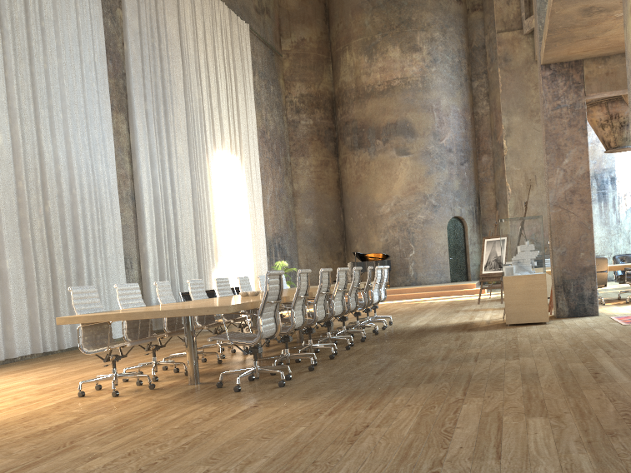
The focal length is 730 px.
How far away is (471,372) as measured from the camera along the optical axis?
6.26m

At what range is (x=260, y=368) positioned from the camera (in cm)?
648

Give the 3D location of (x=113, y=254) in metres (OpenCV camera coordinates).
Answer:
(-3.80, 0.35, 13.86)

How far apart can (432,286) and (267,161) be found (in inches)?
261

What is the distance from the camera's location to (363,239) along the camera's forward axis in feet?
85.7

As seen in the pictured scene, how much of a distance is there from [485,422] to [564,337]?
4.59 metres

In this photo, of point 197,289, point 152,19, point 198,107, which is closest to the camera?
point 197,289

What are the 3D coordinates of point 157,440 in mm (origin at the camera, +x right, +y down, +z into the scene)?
(-984, 1270, 4483)

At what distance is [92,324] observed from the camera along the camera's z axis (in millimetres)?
6603

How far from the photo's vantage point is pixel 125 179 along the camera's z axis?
48.9ft

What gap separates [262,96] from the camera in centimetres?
2411

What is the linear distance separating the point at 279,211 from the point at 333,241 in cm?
320

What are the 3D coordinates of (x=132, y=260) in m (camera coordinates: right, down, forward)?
(-3.69, 0.49, 14.80)

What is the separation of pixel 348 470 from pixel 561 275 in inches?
336

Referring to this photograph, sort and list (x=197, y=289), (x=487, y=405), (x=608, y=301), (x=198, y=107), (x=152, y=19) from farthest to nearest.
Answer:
(x=198, y=107)
(x=152, y=19)
(x=608, y=301)
(x=197, y=289)
(x=487, y=405)

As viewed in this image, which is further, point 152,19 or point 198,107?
point 198,107

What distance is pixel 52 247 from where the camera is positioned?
1197cm

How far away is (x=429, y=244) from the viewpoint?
25.1 m

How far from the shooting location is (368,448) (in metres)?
3.83

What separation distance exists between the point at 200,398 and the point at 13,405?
5.98 feet

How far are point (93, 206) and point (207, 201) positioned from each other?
17.5ft

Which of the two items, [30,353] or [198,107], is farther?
[198,107]

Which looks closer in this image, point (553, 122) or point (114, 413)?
point (114, 413)
